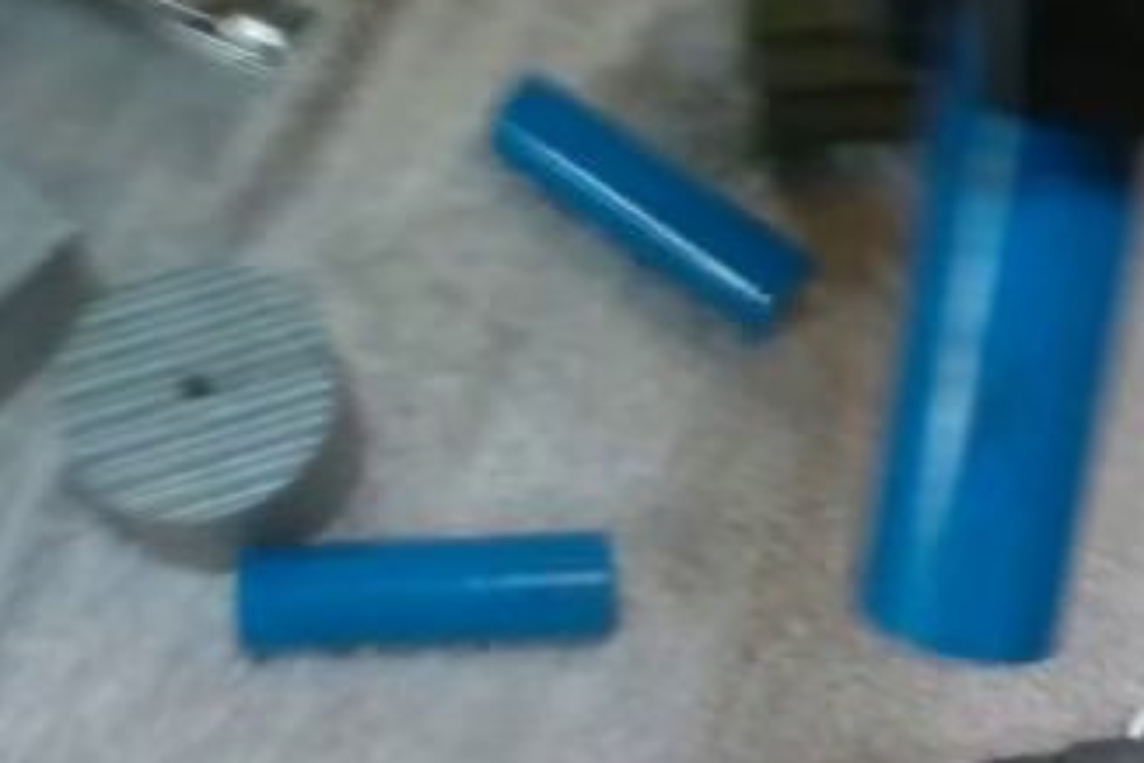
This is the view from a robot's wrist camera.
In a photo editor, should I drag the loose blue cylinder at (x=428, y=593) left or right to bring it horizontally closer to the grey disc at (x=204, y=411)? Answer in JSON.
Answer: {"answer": "left"}
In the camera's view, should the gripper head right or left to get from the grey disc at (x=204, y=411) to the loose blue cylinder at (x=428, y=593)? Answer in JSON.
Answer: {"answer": "right"}
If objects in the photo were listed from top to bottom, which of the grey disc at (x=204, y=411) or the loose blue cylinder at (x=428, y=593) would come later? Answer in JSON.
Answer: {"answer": "the loose blue cylinder"}
